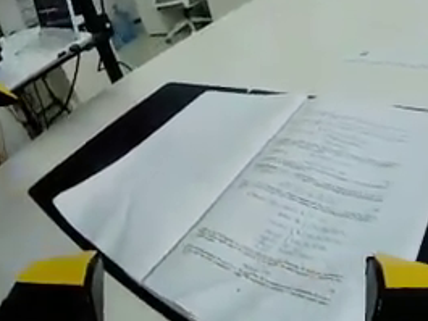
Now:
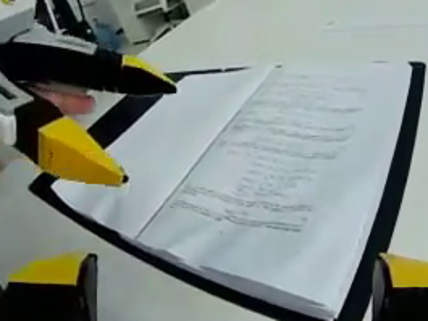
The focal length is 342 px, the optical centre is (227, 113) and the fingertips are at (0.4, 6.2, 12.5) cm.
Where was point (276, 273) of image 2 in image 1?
out of view
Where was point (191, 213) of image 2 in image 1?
[206, 263]
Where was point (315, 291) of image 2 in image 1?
out of view
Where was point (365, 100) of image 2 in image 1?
[402, 154]
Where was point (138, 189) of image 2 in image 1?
[147, 220]
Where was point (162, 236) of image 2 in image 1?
[172, 284]
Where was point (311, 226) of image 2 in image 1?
[338, 300]
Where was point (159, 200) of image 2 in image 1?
[171, 240]
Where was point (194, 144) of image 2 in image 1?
[213, 177]
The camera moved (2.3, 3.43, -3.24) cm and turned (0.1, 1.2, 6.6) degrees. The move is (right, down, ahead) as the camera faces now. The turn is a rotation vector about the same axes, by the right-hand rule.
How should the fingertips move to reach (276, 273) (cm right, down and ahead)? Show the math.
Same point in image 1: out of view, so can't triangulate
Depth by eye ≈ 20.2 cm
Right of the camera ≈ 3.2 cm
Down from the camera ≈ 10.3 cm
Offset = (right, down, depth) − fingertips = (3.2, 10.3, 20.2) − (0.4, 6.2, 12.5) = (2.8, 4.1, 7.7) cm
Would closing now pinch that exact spot? no
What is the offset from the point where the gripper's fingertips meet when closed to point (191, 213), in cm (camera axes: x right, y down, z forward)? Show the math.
Same point in image 1: (206, 263)
Lens distortion: too large to triangulate
Depth by eye ≈ 28.4 cm
Right of the camera ≈ -3.1 cm
Down from the camera ≈ 8.6 cm
Offset = (right, down, depth) − fingertips = (-3.1, 8.6, 28.4) − (0.4, 6.2, 12.5) = (-3.5, 2.4, 15.9) cm
Would closing now pinch that exact spot? no
